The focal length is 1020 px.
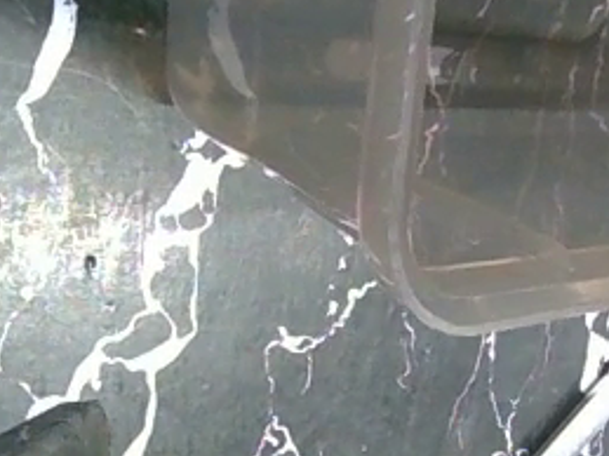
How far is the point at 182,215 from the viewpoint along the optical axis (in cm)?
26.2

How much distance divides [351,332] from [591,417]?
134mm

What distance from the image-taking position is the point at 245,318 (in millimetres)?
282

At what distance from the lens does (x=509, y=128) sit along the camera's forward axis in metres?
0.320

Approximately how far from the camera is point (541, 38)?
0.317m

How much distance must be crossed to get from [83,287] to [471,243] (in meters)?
0.102

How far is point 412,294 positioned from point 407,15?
4.3 cm

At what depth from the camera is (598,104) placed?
0.341 meters

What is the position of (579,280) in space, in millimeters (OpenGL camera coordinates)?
(53, -10, -190)

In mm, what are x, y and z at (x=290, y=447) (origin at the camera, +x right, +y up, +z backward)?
(-4, -66, -305)

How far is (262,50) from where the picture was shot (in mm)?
197

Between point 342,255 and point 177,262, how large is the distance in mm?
53

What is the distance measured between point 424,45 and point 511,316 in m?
0.054

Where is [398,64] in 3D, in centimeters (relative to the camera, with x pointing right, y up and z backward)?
(1.4, 2.4, -15.1)

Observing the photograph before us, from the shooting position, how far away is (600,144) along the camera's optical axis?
34.8 centimetres

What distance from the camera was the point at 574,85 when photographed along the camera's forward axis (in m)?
0.332

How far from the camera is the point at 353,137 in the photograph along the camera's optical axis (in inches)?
6.45
